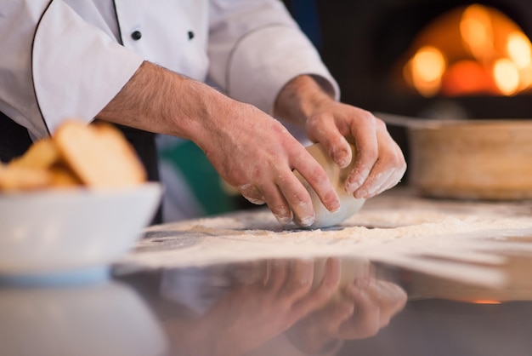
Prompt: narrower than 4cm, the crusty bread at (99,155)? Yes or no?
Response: no

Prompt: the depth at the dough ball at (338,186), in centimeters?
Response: Approximately 148.0cm.

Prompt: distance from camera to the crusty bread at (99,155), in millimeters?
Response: The camera is 990mm from the crusty bread at (99,155).

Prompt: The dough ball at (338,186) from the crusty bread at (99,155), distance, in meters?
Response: Looks like 0.553m.

